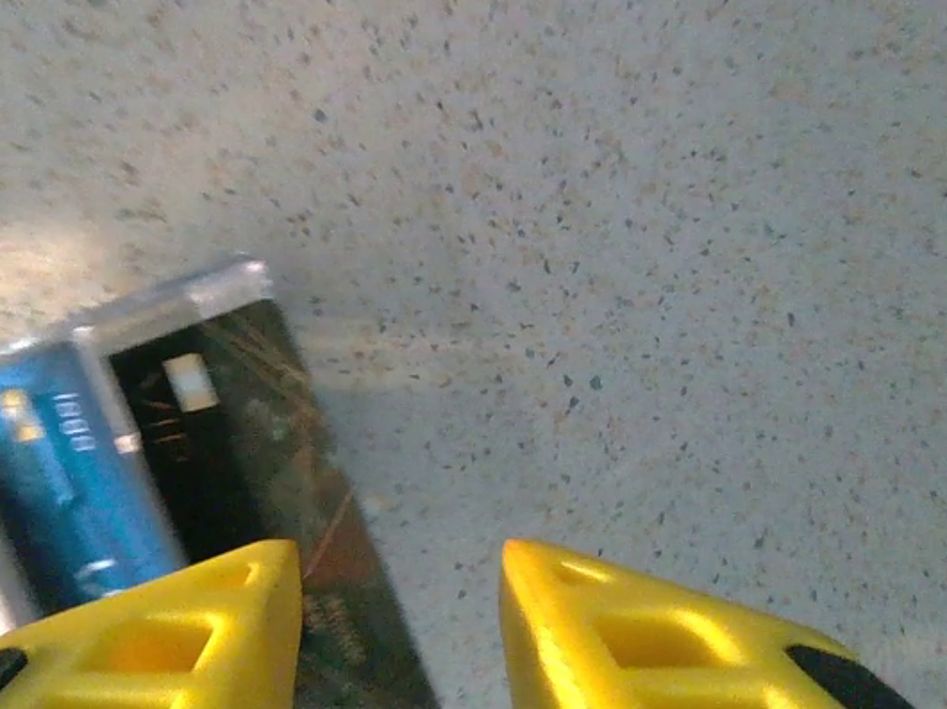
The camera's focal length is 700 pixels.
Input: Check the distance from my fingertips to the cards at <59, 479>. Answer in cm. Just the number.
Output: 7.7
